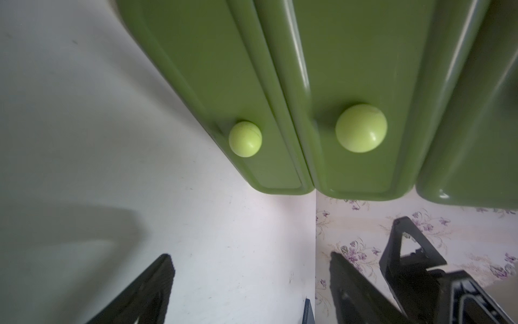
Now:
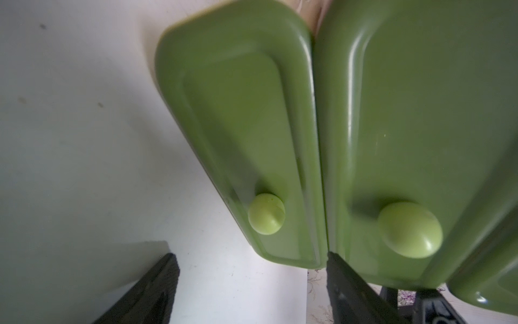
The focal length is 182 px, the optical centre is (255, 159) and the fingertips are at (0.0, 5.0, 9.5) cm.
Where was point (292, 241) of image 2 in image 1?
[279, 170]
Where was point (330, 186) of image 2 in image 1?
[294, 105]
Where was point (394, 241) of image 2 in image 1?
[347, 141]
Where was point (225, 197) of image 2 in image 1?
[211, 132]
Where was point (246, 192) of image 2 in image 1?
[226, 122]
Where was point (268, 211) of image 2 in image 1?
[244, 134]
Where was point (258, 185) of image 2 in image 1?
[235, 114]
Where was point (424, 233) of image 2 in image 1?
[370, 128]
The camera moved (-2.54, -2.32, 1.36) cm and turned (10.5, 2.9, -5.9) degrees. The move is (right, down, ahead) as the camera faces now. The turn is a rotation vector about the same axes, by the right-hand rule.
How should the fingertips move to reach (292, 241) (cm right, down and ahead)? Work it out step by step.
Same point in image 1: (279, 170)
Lens distortion: small, but non-square pixels can throw off triangulation
Depth ≈ 14.7 cm
Right of the camera ≈ 2.9 cm
Down from the camera ≈ 6.2 cm
From the fingertips = (right, down, depth) − fingertips = (2.9, 6.2, 14.7) − (0.0, 5.0, 9.5) = (2.9, 1.2, 5.2) cm
Between the fingers? no
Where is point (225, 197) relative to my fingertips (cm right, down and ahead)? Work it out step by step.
Same point in image 1: (211, 132)
Lens distortion: small, but non-square pixels can throw off triangulation
Depth ≈ 12.8 cm
Right of the camera ≈ -2.2 cm
Down from the camera ≈ 2.5 cm
From the fingertips = (right, down, depth) − fingertips = (-2.2, 2.5, 12.8) − (0.0, 5.0, 9.5) = (-2.2, -2.5, 3.3) cm
Between the fingers? no
